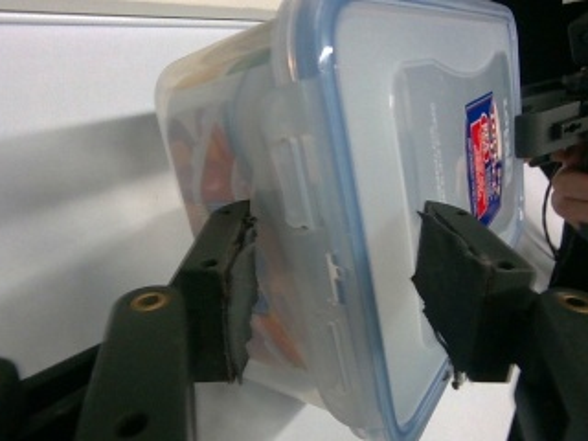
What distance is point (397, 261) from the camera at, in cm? about 11.0 cm
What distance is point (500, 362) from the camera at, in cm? about 7.8 cm
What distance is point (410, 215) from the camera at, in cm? about 11.9 cm
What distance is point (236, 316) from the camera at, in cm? about 8.2 cm
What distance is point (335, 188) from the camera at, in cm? about 8.8 cm
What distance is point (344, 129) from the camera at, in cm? about 8.7 cm
